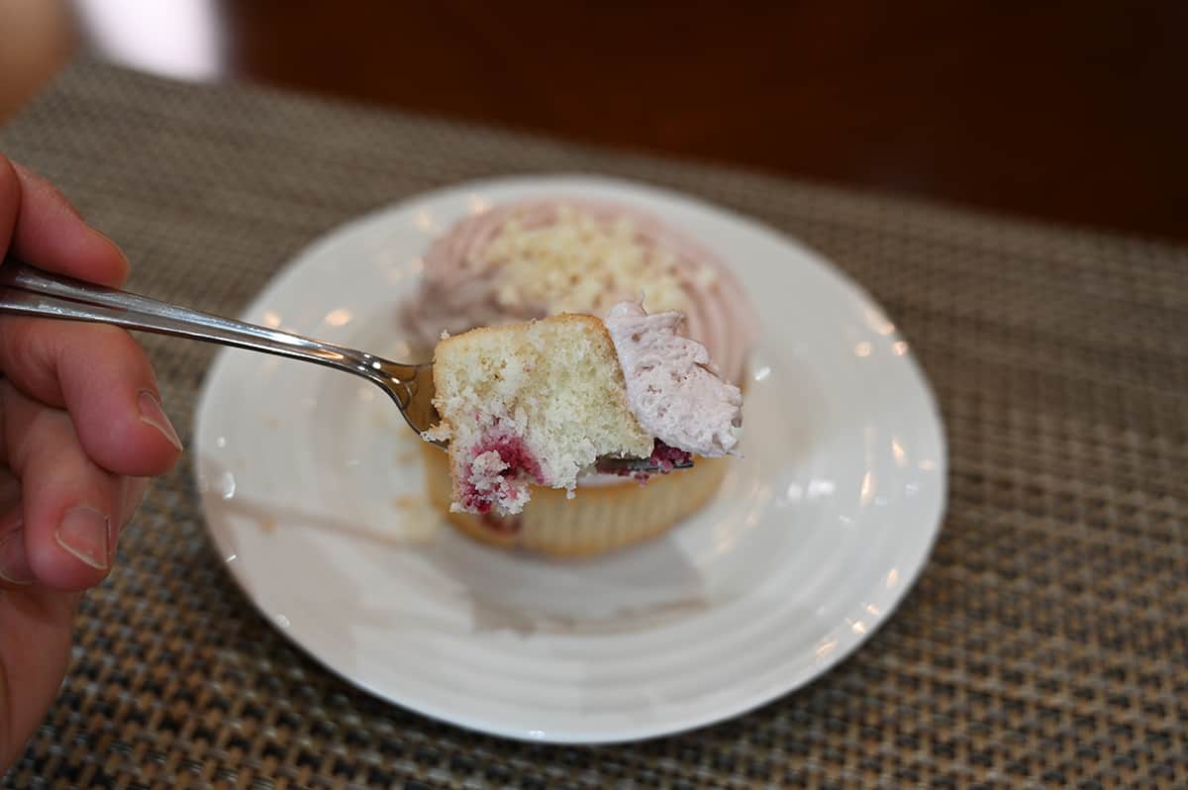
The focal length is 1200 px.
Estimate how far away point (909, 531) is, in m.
0.252
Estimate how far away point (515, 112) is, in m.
0.383
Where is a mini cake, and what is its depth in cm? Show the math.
Location: (593, 285)
Endpoints: (560, 200), (611, 548)
Size in the image = sqrt((611 - 560)^2 + (548 - 200)^2) = 352 px
Real size ≈ 7.7 cm
Depth = focal length * real size / size in the image = 1200 * 7.7 / 352 = 26.2 cm
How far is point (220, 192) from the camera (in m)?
0.337
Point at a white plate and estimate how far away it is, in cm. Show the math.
Location: (575, 617)
Endpoints: (201, 486), (938, 516)
Size in the image = sqrt((938 - 201)^2 + (516 - 486)^2) = 738 px
Real size ≈ 15.7 cm
Depth = focal length * real size / size in the image = 1200 * 15.7 / 738 = 25.5 cm
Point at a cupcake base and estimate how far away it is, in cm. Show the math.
Location: (583, 511)
Endpoints: (436, 509), (705, 504)
Size in the image = sqrt((705 - 436)^2 + (509 - 504)^2) = 269 px
Real size ≈ 5.8 cm
Depth = focal length * real size / size in the image = 1200 * 5.8 / 269 = 25.9 cm
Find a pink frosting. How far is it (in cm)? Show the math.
Location: (480, 280)
Endpoints: (427, 269), (743, 295)
Size in the image = sqrt((743 - 427)^2 + (295 - 269)^2) = 317 px
Real size ≈ 7.0 cm
Depth = focal length * real size / size in the image = 1200 * 7.0 / 317 = 26.5 cm
